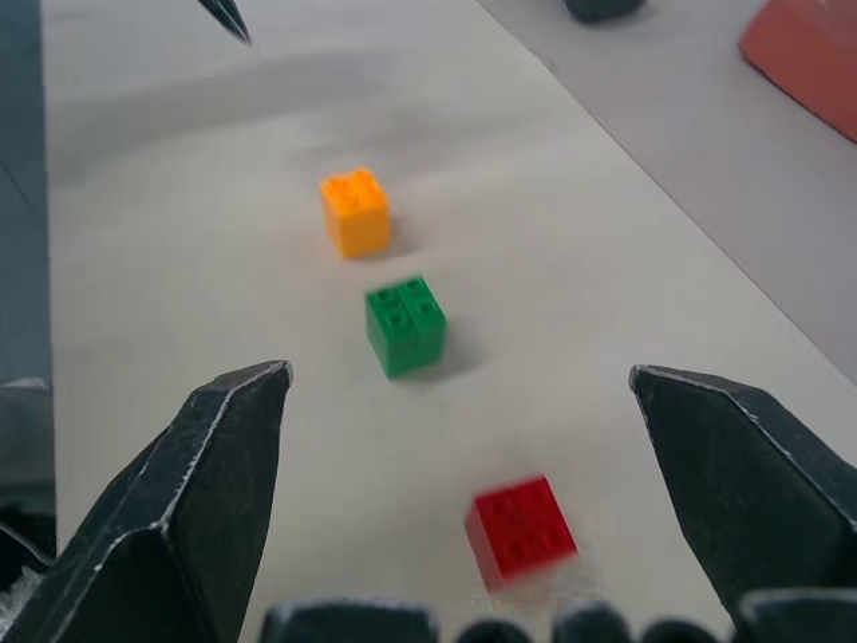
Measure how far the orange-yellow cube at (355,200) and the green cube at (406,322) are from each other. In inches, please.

About 3.3 in.

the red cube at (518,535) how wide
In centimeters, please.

3.9 cm wide.

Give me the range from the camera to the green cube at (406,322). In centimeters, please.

It's about 24.7 cm away.

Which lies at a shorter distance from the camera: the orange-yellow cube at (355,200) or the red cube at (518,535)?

The closer one is the red cube.

